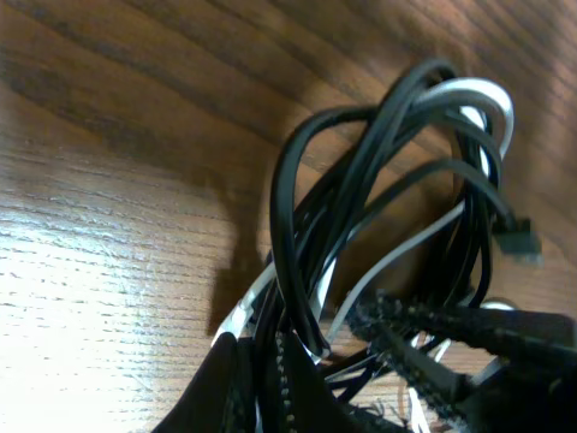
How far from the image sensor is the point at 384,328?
16.0 cm

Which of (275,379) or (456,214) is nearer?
(275,379)

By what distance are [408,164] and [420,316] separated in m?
0.059

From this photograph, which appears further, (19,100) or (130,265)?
(130,265)

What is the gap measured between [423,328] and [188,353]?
0.289 feet

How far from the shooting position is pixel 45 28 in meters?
0.088

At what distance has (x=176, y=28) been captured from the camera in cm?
10.1

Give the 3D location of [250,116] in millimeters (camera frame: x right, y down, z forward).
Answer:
(-12, -31, 120)

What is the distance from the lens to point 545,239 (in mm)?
230

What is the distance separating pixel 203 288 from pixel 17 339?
2.28 inches

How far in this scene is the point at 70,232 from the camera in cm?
10.6

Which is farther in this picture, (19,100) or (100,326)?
(100,326)

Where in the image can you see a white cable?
(473, 94)

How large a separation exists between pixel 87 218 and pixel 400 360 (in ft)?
0.424

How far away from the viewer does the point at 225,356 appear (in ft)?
0.254

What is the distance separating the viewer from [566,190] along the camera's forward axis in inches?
8.73

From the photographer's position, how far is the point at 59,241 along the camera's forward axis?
0.106m

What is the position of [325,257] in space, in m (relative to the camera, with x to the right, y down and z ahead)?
(0.012, 0.013, 0.129)
